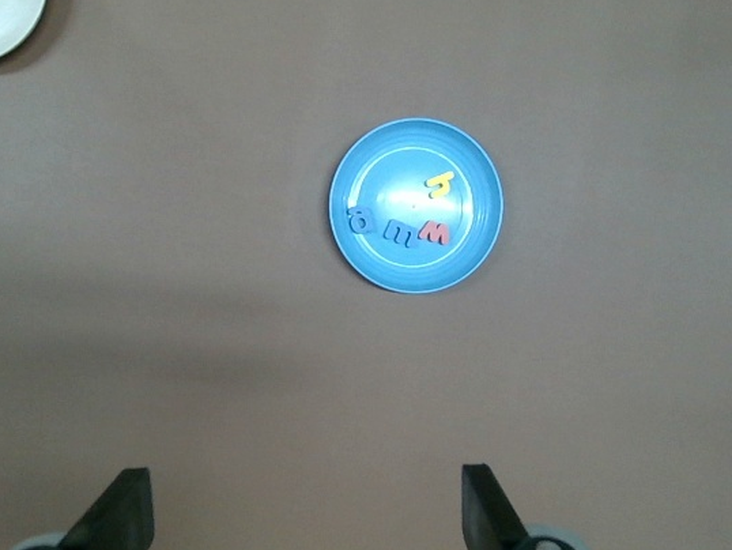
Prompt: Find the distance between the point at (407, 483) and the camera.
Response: 65cm

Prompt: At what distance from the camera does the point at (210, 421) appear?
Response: 63cm

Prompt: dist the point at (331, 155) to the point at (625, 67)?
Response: 36cm

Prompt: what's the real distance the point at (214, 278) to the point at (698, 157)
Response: 59cm

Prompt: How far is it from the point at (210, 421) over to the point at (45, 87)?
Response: 43cm

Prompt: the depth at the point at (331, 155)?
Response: 61cm

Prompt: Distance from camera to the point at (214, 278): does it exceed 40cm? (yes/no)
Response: Yes

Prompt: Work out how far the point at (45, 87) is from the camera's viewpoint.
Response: 58cm

